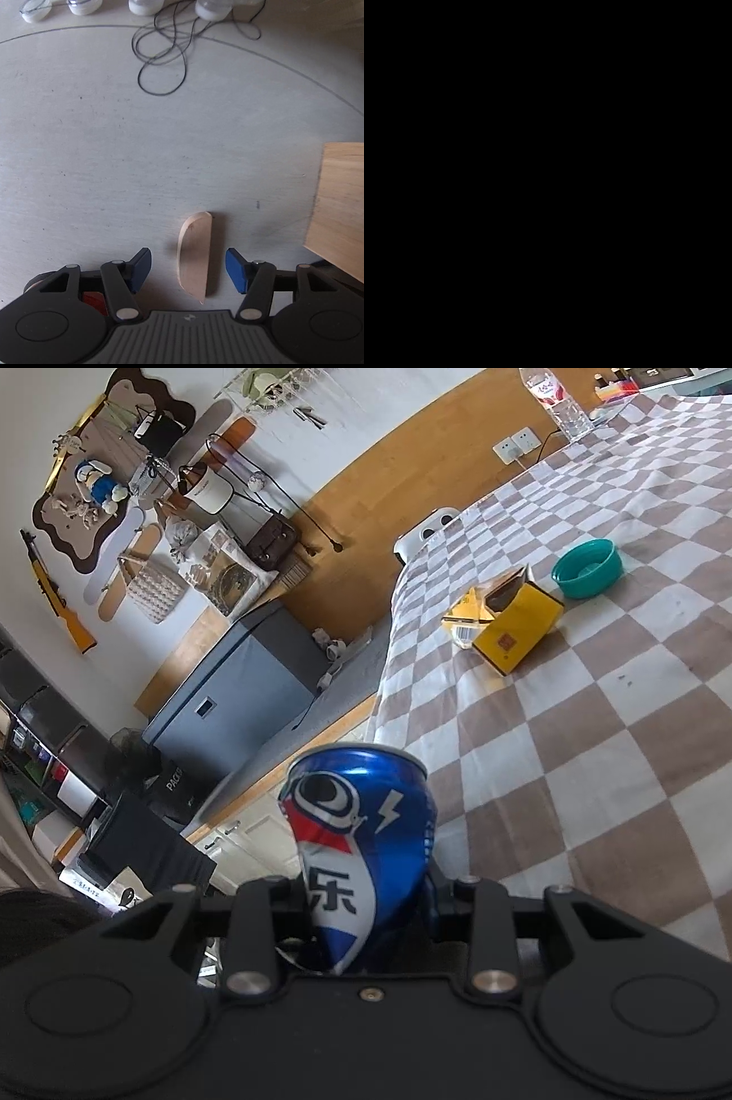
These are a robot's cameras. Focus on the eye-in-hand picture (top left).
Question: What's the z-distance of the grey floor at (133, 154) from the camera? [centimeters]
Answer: 16.3 cm

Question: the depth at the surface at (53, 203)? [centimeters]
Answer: 15.6 cm

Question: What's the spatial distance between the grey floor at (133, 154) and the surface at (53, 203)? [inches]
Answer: 3.2 in

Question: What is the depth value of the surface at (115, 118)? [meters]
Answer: 0.157 m

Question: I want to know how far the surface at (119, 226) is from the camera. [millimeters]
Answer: 167 mm

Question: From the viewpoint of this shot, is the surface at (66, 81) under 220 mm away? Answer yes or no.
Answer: yes

